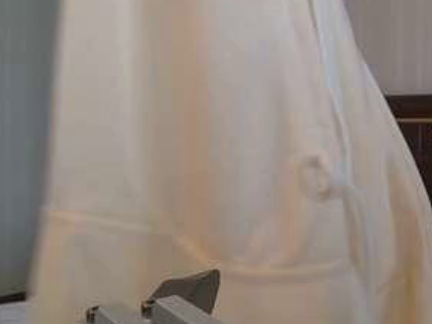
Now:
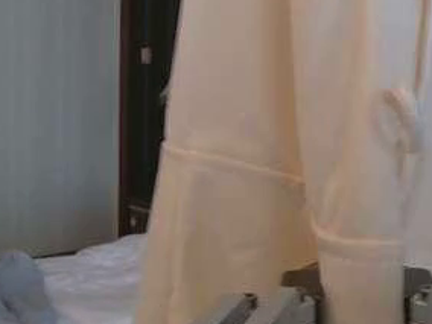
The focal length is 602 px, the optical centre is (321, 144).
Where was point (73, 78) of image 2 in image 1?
[23, 115]
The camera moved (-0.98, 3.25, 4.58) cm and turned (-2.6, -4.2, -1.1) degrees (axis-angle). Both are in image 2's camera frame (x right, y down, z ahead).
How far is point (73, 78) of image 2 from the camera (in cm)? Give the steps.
In image 1: (23, 115)
Lens distortion: small
With the camera's turn undone = (23, 115) rotated by (2.6, 4.2, 1.1) degrees = (76, 84)
Parallax in y = 84 - 78 = 6 px, too small to triangulate
Estimated depth ≈ 353.5 cm
